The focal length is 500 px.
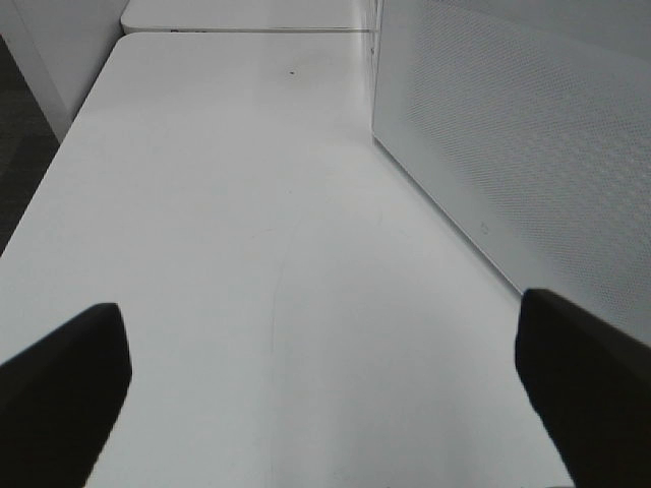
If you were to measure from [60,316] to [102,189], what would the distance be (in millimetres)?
145

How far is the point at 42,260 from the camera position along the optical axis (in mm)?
448

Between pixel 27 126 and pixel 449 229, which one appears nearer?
pixel 449 229

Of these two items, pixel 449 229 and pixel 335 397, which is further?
pixel 449 229

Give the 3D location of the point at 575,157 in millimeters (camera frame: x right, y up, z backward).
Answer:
(152, 39, -306)

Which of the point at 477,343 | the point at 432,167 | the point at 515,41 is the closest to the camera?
the point at 515,41

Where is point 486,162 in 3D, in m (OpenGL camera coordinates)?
(0.124, 0.046, -0.384)

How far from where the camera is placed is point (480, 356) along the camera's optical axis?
38.3 centimetres

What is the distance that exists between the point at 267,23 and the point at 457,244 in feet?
1.458

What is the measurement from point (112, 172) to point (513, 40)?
1.308ft

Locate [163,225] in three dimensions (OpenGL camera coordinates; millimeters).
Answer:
(-151, -3, -474)

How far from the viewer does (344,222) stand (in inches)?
18.57

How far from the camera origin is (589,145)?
0.293 metres

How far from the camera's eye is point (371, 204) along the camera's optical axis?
48.6cm

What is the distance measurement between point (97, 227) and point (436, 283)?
1.033 feet

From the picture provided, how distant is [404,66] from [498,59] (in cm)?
11.8

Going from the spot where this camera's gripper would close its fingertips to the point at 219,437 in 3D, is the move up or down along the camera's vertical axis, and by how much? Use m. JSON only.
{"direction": "down", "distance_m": 0.116}

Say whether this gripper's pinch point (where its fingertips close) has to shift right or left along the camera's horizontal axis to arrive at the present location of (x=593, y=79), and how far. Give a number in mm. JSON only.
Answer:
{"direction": "right", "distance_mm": 146}

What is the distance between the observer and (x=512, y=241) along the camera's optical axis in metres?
0.393

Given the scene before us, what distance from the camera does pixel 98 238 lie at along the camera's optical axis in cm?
46.4

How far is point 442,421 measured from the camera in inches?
13.87

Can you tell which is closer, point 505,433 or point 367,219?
point 505,433

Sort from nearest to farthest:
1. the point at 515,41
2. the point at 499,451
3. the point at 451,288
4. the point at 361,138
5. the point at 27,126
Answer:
the point at 515,41
the point at 499,451
the point at 451,288
the point at 361,138
the point at 27,126

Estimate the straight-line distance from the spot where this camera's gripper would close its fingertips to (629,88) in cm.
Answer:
23.0

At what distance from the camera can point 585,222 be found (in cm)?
31.7

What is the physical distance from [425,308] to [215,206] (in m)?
0.221

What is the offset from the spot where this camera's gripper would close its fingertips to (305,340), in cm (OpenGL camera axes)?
(-1.4, -6.1, -27.3)
